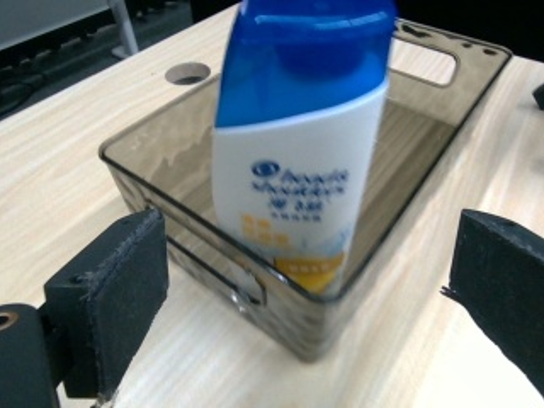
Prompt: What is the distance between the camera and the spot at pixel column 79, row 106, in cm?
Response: The distance from the camera to the spot at pixel column 79, row 106 is 36.6 centimeters.

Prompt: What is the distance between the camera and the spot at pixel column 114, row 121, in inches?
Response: The depth of the spot at pixel column 114, row 121 is 13.7 inches.

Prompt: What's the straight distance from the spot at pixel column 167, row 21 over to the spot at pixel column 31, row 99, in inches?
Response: In the real scene, the spot at pixel column 167, row 21 and the spot at pixel column 31, row 99 are separated by 35.7 inches, point to point.

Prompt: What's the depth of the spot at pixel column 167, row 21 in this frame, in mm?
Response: Looking through the camera, the spot at pixel column 167, row 21 is about 2094 millimeters away.

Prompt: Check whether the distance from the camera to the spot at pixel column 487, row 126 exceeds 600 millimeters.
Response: No

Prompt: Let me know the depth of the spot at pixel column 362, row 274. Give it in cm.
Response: Measured from the camera, the spot at pixel column 362, row 274 is 15.3 centimeters away.

